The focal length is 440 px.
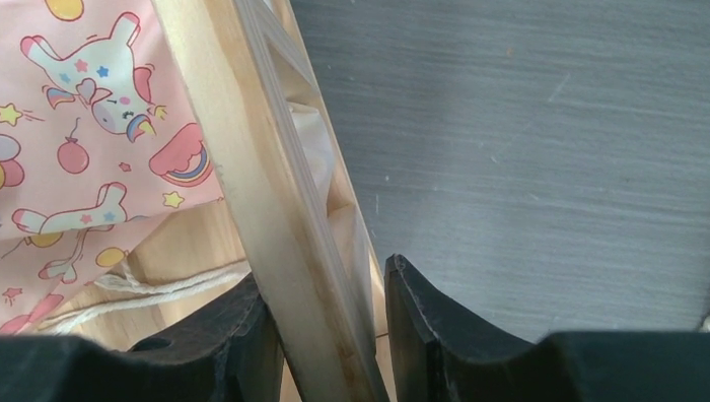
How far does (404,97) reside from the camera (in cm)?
38.0

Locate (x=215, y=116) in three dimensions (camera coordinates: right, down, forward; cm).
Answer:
(-2.8, -1.7, 8.6)

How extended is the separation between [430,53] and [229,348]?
349 millimetres

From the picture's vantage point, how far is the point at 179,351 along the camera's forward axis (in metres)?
0.066

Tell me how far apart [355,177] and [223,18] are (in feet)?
1.006

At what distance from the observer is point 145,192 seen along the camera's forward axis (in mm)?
219

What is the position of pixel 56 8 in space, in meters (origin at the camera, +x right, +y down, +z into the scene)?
(-0.118, -0.076, 0.171)

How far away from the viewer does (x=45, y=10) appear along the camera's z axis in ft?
0.559

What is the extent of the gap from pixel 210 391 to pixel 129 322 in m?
0.285

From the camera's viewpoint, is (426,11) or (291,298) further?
(426,11)

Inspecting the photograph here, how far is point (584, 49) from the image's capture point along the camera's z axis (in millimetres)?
374

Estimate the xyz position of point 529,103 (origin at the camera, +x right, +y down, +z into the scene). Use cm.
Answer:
(15.0, -8.4, 38.0)

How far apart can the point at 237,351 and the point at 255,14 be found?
69 millimetres

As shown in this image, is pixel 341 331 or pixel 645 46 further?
pixel 645 46

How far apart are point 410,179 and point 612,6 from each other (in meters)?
0.220

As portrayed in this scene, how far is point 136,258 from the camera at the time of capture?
0.289 meters

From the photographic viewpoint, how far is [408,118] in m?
0.382

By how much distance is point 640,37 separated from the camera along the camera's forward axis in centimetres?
37.3

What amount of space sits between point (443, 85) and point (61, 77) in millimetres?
284

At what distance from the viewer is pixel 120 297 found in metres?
0.296
